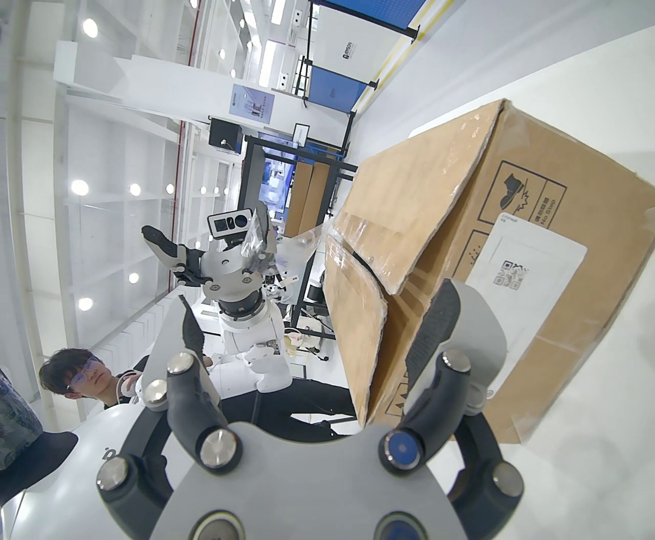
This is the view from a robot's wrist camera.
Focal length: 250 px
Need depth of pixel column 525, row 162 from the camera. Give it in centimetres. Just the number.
13.1
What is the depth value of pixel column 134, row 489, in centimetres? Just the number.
5.5
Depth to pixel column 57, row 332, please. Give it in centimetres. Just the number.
325.1
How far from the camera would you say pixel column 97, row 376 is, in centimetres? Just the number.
106.5
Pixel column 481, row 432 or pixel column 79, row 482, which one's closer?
pixel column 481, row 432
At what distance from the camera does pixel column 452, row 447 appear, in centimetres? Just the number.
33.1
